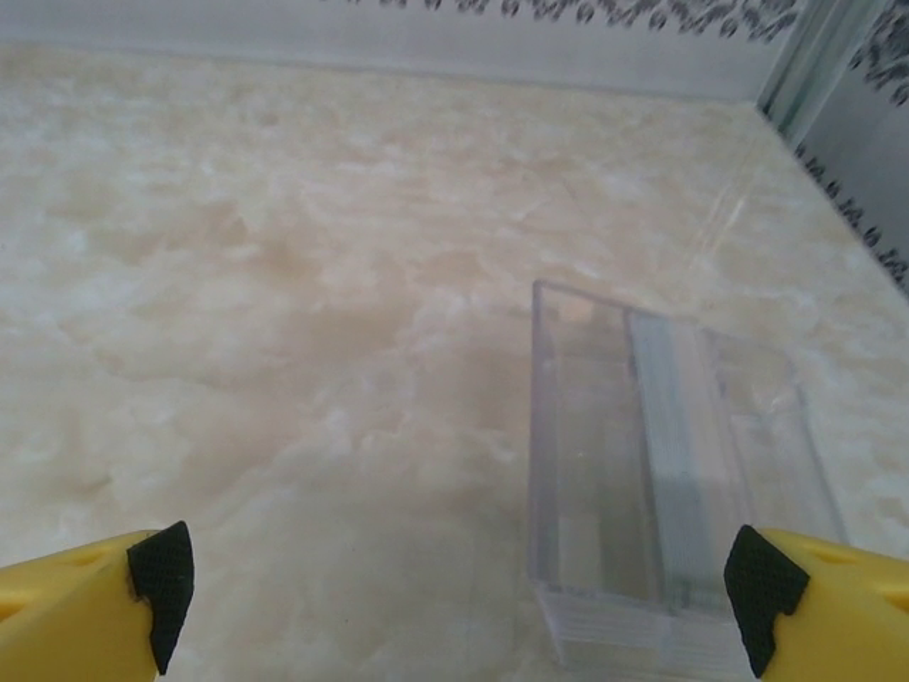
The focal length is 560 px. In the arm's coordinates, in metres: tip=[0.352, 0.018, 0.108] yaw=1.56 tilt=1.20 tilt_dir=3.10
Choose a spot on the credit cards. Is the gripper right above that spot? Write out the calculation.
Credit cards: pixel (668, 483)
Going straight down, the gripper lands: below the picture
Error right in the picture ≈ 0.090 m
Error up in the picture ≈ 0.070 m
Picture right, in the arm's axes = (cos(yaw), sin(yaw)) = (cos(1.56), sin(1.56)) = (0.011, 1.000)
Picture up, in the arm's axes = (-sin(yaw), cos(yaw)) = (-1.000, 0.011)
Move = error right × picture right + error up × picture up = 0.090 × (0.011, 1.000) + 0.070 × (-1.000, 0.011) = (-0.069, 0.091) m
Goal = tip + move = (0.352, 0.018) + (-0.069, 0.091) = (0.283, 0.109) m
Length of the move = √((-0.069)² + 0.091²) = 0.114 m
Lined up (within 0.02 m)? 0.114 ≥ 0.02, so no
